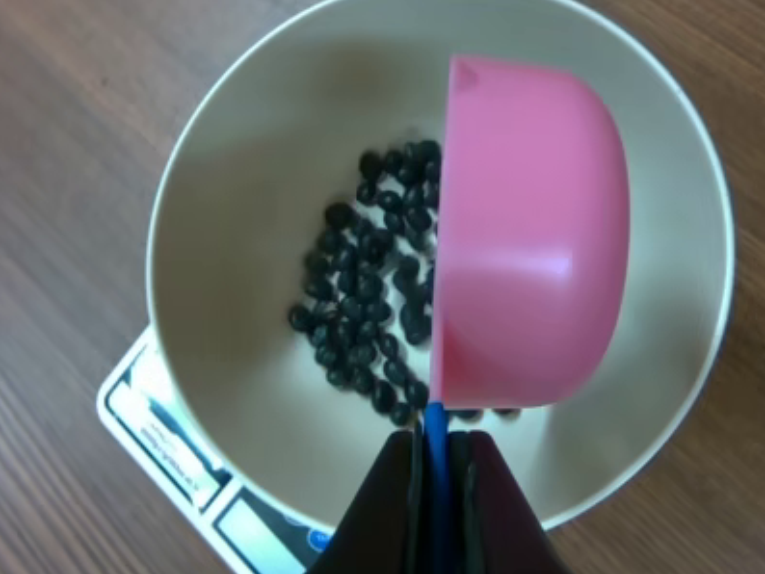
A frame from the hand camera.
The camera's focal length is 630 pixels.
I want a half-size crop that includes the part of the scale at 266,546. Which half do I discard, right or left?
right
Suppose a robot must pull the scale at 266,546, not push it, so it lines up with the image centre. Which side of the scale at 266,546 should the gripper hold, left or right?
right
